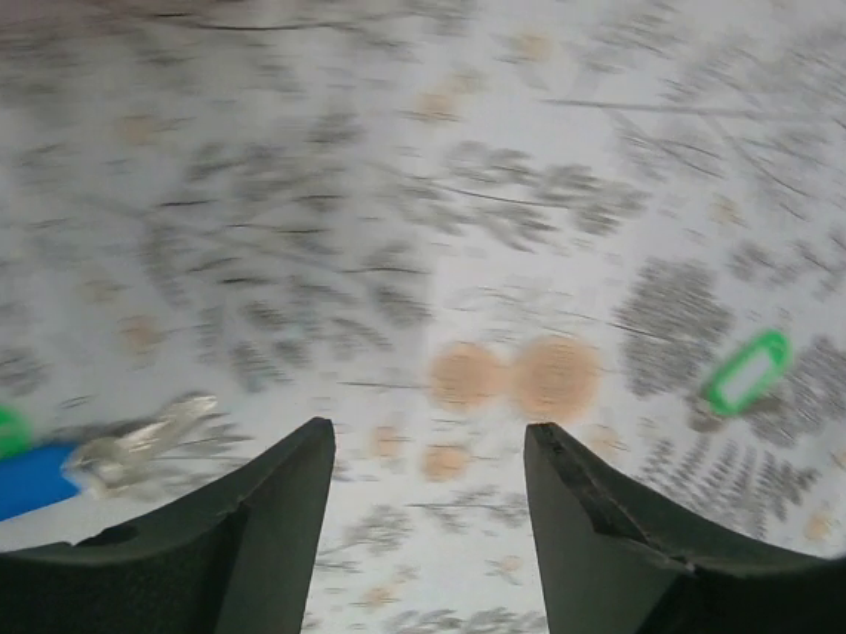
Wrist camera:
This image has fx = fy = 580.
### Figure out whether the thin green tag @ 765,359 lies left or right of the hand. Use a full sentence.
The thin green tag @ 765,359 is positioned to the gripper's right.

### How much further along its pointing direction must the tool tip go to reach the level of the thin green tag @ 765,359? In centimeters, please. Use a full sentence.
The thin green tag @ 765,359 lies ahead of the gripper tips, along the gripper axis, by 9.4 cm.

